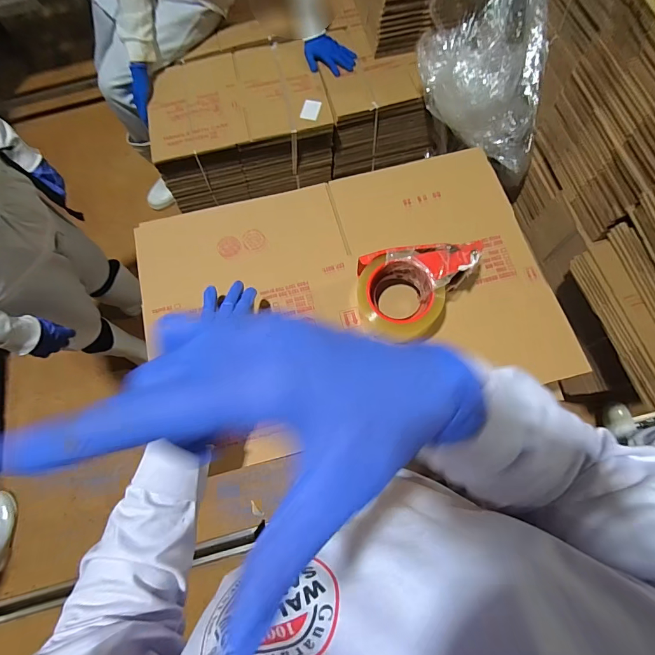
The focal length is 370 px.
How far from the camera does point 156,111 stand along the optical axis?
1.110 m

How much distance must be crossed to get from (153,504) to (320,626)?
0.202 meters

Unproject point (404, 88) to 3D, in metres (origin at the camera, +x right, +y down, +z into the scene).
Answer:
(0.222, -0.685, 1.071)

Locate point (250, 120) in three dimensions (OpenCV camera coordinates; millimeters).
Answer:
(-226, -606, 1093)

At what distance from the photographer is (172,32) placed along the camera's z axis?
1.141 meters

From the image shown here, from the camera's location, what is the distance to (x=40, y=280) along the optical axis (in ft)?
2.748

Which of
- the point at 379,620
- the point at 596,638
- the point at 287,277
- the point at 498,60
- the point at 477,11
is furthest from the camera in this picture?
the point at 477,11

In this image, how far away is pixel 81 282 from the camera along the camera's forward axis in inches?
39.70

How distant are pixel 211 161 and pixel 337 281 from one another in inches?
32.57

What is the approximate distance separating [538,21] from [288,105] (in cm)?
66.9

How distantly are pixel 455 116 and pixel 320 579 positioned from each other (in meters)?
1.146

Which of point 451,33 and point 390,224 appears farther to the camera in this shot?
point 451,33

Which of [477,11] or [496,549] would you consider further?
[477,11]

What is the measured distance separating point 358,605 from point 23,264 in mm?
920

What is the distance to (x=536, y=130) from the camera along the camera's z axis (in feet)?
3.378

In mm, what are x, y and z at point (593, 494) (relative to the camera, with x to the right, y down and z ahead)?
(167, 105, 235)

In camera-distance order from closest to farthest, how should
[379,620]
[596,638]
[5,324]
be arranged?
1. [596,638]
2. [379,620]
3. [5,324]

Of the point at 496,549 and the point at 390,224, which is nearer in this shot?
the point at 496,549

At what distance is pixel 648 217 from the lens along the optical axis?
773 mm

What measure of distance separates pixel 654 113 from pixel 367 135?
0.691 m

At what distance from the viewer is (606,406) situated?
1.286 meters

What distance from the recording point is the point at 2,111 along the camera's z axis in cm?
184.7

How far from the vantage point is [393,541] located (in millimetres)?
228
